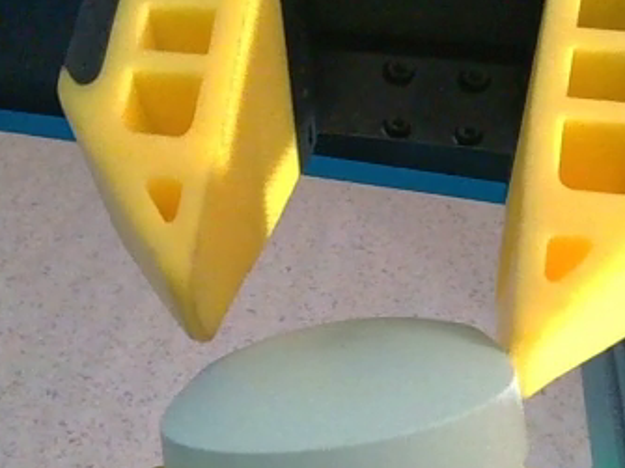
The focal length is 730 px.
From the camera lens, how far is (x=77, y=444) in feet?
1.49

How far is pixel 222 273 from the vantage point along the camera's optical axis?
0.344 feet

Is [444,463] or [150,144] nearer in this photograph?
[444,463]

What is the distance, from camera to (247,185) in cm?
11.2

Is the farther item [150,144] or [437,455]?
[150,144]

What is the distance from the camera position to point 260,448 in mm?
62

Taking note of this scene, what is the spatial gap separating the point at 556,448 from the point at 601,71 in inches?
16.47

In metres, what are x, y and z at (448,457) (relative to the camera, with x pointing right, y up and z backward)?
(0.012, -0.019, -0.062)

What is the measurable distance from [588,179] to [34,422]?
446 mm

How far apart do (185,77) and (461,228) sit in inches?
22.57

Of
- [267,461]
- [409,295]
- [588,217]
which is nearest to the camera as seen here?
[267,461]

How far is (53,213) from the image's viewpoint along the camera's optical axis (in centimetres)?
64.8

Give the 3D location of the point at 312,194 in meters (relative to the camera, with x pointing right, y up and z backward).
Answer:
(0.001, 0.036, -0.690)

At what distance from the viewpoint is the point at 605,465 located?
0.46 meters

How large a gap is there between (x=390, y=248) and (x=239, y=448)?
22.43 inches

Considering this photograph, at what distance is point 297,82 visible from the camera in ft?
0.47

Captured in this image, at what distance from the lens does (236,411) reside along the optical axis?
0.07 m

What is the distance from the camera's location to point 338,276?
0.59 metres

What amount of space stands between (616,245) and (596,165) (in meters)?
0.01

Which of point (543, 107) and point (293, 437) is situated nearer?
point (293, 437)

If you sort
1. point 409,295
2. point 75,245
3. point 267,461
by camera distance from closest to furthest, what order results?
point 267,461 < point 409,295 < point 75,245

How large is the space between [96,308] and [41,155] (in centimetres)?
24.0

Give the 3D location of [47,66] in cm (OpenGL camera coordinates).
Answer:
(-27.6, 17.5, -77.4)
